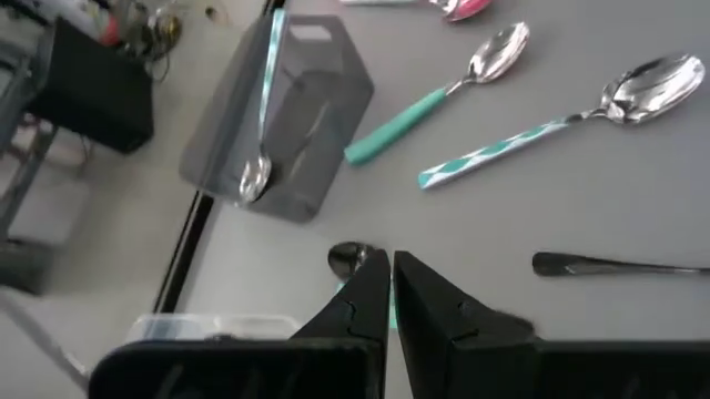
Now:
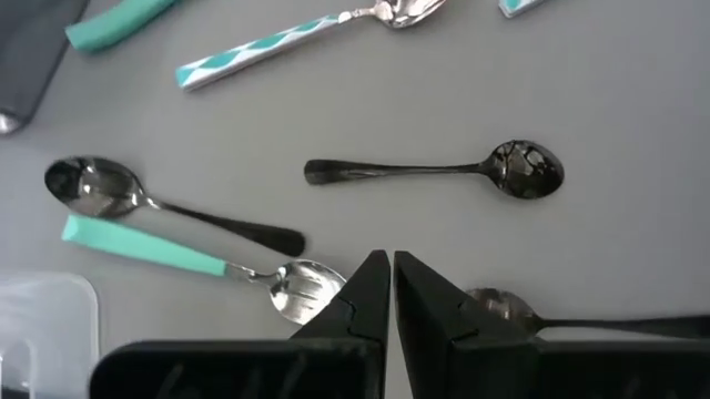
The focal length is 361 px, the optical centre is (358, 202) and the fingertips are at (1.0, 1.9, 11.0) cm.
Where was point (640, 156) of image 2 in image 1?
out of view
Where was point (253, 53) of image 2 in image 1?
[483, 158]
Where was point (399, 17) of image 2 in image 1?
[634, 113]
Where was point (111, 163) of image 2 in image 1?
[373, 248]
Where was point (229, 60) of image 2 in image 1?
[462, 165]
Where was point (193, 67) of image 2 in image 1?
[432, 171]
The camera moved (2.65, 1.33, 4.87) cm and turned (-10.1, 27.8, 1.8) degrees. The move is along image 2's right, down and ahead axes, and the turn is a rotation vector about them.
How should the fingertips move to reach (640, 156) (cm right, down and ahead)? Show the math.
Same point in image 1: out of view, so can't triangulate
Depth ≈ 23.6 cm
Right of the camera ≈ 18.8 cm
Down from the camera ≈ -3.1 cm
Offset = (right, down, depth) - fingertips = (18.8, -3.1, 23.6) - (1.0, 1.9, 11.0) = (17.8, -5.0, 12.6) cm
Between the fingers? no
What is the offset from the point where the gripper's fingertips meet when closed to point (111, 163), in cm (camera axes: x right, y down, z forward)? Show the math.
Same point in image 1: (373, 248)
Lens distortion: small
With the camera's turn undone = (373, 248) rotated by (10.1, -27.8, -1.8) degrees = (187, 187)
Disparity in x = 187 - 111 = 76 px
Pixels from centre = 187 - 358 = -171 px
Depth = (focal length · move right - pixels from centre · move ahead) / disparity = (361 · 2.65 - (-171) · 4.87) / 76 = (956.65 - (-832.77)) / 76 = 1789.42 / 76 = 23.5 cm
Right of the camera ≈ -16.3 cm
Down from the camera ≈ -2.6 cm
Offset = (right, down, depth) - fingertips = (-16.3, -2.6, 23.5) - (1.0, 1.9, 11.0) = (-17.3, -4.5, 12.5) cm
Between the fingers? no
